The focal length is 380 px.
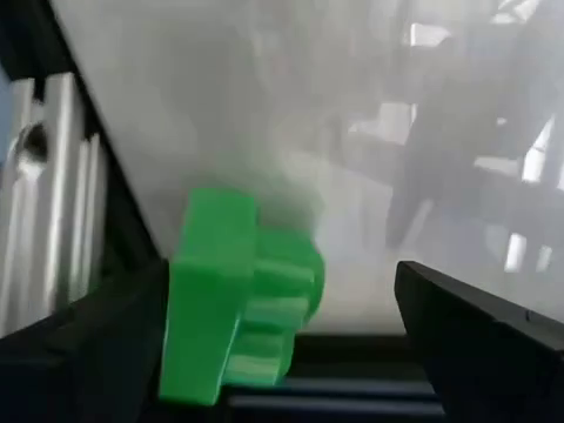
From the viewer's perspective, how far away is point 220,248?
0.082 metres

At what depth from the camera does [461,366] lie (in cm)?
8.1

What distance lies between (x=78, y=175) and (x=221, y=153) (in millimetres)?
36

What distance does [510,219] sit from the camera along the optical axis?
103 mm

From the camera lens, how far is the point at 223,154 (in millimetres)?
100

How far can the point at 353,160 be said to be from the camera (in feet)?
0.321

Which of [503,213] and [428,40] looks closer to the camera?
[428,40]

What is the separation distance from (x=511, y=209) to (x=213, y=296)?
0.259 feet

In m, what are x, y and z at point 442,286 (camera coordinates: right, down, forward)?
(0.036, 0.017, 0.087)

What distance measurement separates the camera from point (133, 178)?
10.7 centimetres

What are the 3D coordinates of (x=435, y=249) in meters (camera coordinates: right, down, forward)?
(0.044, 0.011, 0.112)

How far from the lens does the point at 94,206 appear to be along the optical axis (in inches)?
3.41

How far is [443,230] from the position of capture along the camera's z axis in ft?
0.354

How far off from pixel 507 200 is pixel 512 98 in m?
0.027

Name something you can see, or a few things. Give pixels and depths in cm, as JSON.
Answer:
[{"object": "lone green block", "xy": [229, 293], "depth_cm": 7.9}]

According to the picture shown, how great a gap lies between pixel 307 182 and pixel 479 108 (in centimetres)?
4.3

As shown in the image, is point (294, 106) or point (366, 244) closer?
point (294, 106)
